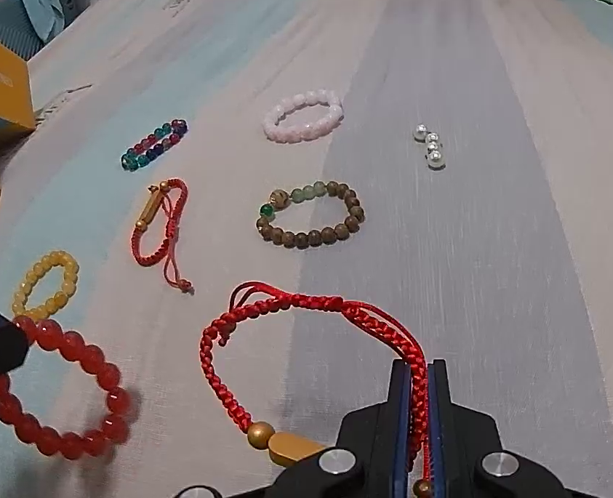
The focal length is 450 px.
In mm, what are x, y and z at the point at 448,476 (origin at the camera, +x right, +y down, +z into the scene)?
(24, 42, 72)

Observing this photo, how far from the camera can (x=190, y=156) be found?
1.207 ft

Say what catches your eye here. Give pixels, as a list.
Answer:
- red cord bracelet (294,310)

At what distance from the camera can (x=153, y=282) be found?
0.885 feet

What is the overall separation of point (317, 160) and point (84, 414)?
0.227m

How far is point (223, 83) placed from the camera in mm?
481

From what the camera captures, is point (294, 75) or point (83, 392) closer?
point (83, 392)

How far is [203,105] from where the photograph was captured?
0.448m

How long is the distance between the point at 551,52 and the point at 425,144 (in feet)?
0.802

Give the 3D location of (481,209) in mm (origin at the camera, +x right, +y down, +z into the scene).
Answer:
(102, -24, 249)

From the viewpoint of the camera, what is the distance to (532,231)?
228 mm

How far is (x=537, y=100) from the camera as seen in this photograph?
326 millimetres

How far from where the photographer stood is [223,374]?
214mm

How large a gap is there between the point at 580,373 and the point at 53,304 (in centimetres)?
32.5

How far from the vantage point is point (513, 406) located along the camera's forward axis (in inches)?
6.55

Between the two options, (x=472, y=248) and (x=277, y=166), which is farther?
(x=277, y=166)

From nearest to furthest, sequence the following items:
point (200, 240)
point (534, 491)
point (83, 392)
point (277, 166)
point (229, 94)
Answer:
1. point (534, 491)
2. point (83, 392)
3. point (200, 240)
4. point (277, 166)
5. point (229, 94)

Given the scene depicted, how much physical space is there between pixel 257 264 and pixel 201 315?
4.4 centimetres
